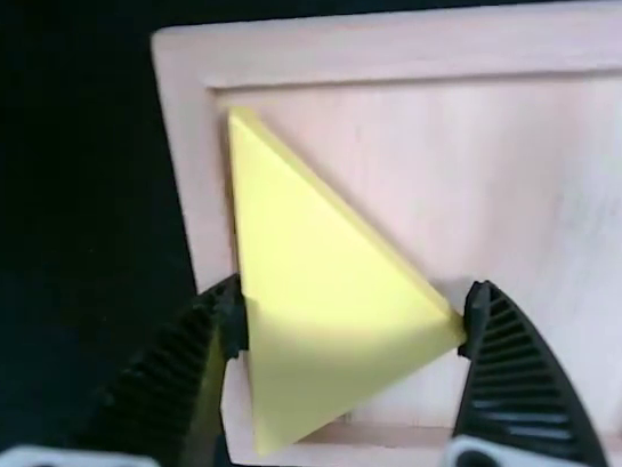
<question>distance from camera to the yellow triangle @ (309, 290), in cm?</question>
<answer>Looks like 12.3 centimetres.</answer>
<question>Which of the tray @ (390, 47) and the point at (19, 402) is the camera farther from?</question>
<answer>The point at (19, 402) lies farther out.</answer>
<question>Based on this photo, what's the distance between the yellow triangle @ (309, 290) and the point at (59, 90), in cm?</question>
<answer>Straight line: 7.3 centimetres.</answer>
